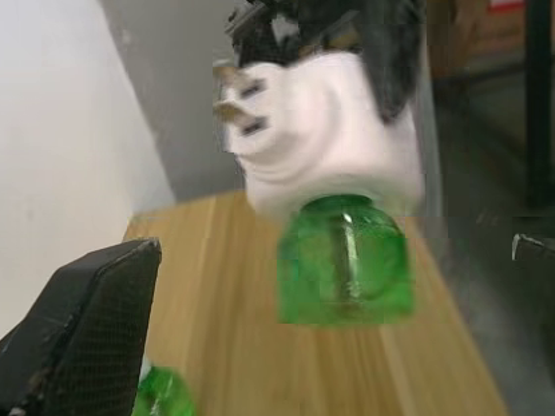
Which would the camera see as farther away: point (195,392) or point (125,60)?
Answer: My answer is point (125,60).
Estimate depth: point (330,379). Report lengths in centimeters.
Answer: Roughly 32.6cm from the viewpoint.
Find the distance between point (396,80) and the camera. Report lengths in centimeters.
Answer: Maybe 13.5cm.
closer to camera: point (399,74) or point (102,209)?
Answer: Point (399,74) is in front.
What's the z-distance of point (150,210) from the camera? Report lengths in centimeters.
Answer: Approximately 69.3cm.
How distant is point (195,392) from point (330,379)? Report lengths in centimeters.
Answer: roughly 9.1cm
